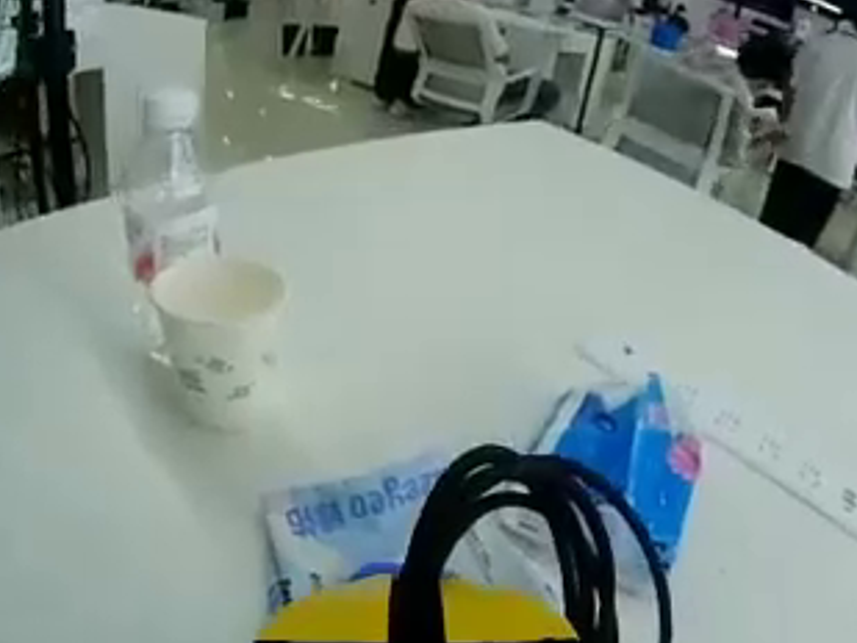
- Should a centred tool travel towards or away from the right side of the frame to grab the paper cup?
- Away from.
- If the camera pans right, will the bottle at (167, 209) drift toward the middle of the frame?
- No.
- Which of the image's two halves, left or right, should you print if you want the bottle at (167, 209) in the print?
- Left.
